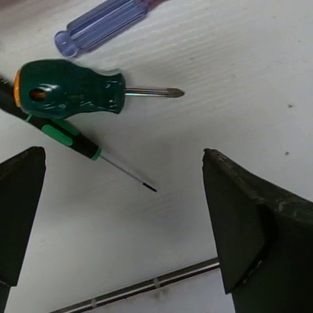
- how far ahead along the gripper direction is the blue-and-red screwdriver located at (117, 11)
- Approx. 0.075 metres
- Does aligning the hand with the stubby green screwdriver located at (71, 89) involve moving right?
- Nope
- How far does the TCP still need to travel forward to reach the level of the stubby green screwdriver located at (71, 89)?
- Approx. 0.040 metres
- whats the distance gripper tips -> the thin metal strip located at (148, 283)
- Approx. 0.155 metres
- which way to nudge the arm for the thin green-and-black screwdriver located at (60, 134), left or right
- Left
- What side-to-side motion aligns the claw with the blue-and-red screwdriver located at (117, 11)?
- Left: 0.005 metres
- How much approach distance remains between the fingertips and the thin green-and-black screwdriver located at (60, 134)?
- Approx. 0.036 metres
